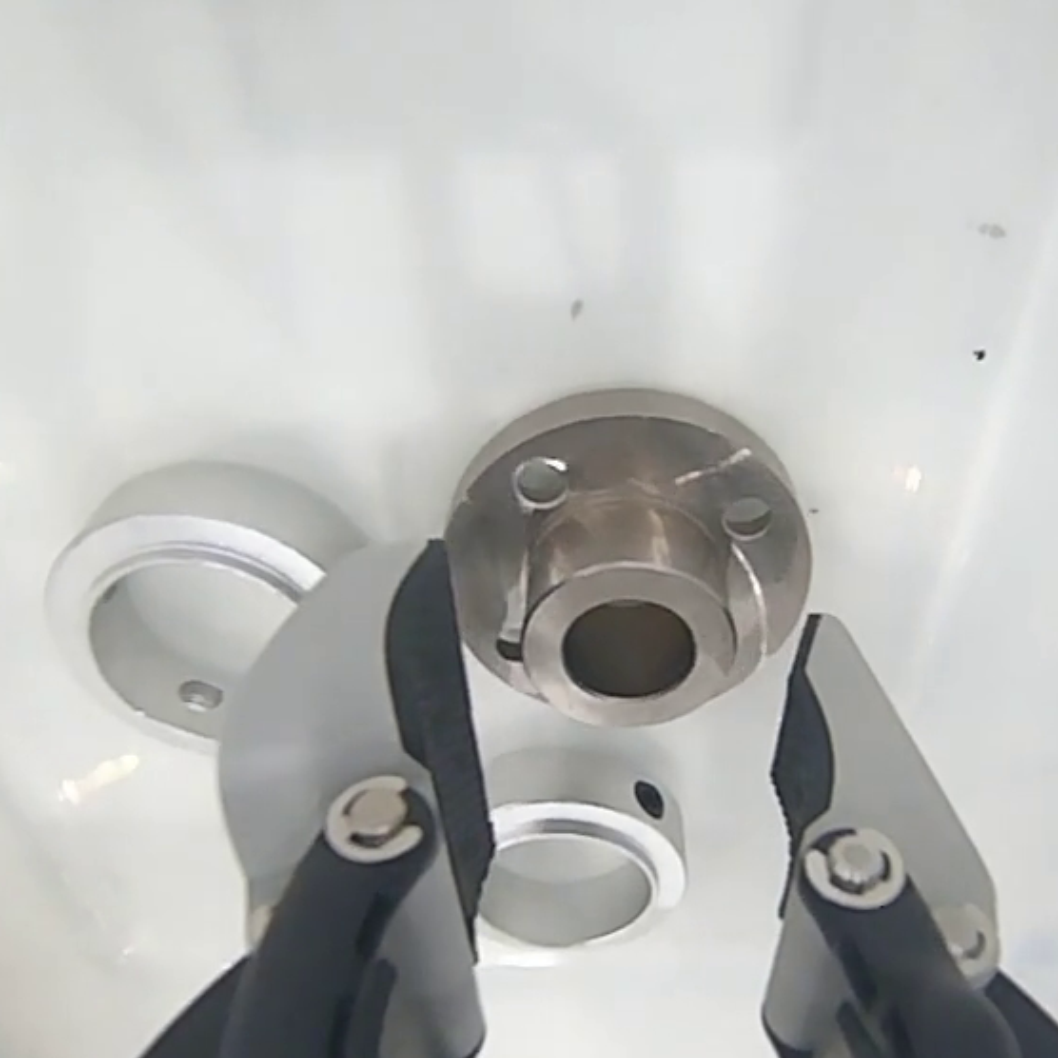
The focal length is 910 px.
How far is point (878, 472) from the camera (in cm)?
13.6
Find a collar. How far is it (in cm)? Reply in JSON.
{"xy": [189, 598], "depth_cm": 14.6}
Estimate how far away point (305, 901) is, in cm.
8.0
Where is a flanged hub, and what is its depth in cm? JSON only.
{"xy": [626, 569], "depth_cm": 12.0}
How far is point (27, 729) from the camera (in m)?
0.167
